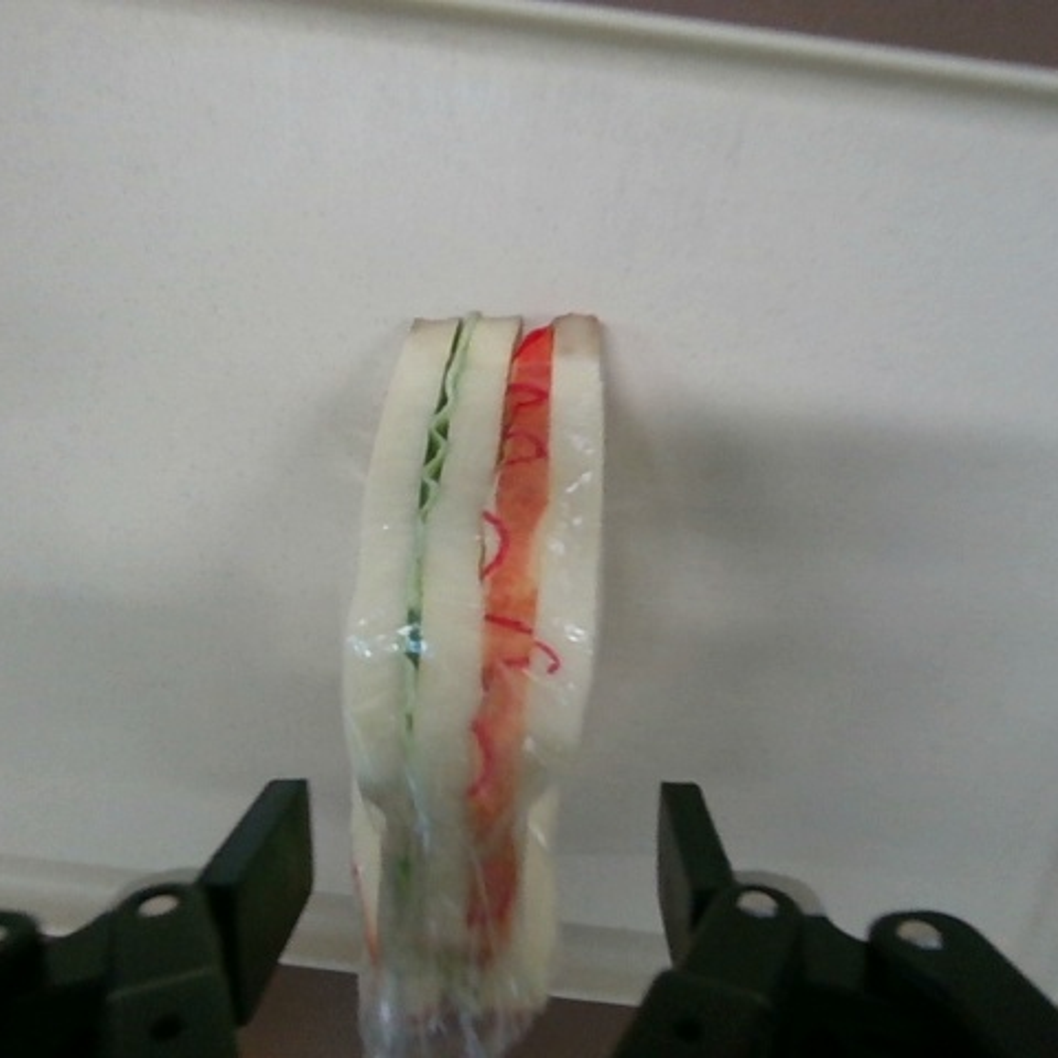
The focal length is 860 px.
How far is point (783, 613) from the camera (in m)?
0.231
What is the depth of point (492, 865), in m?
0.151
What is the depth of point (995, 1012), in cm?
9.0
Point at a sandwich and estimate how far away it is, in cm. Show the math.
Position in the image: (477, 662)
Edge pixels: (341, 682), (586, 689)
Size in pixels = √((586 - 341)² + (689 - 682)²) = 245 px
True size ≈ 4.2 cm
Depth = focal length × true size / size in pixels = 860 × 4.2 / 245 = 14.7 cm
